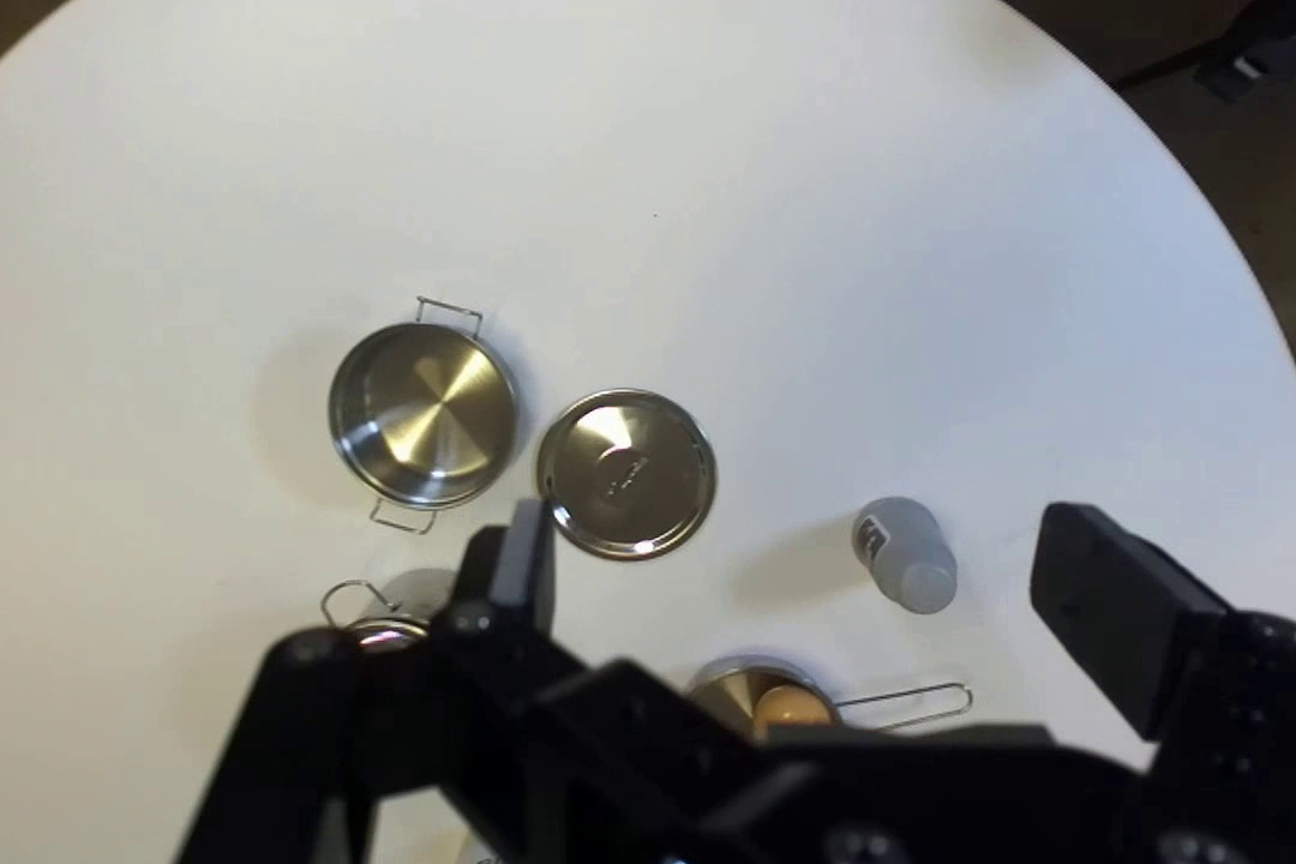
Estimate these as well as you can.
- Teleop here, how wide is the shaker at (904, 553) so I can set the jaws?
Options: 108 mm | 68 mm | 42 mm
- 42 mm
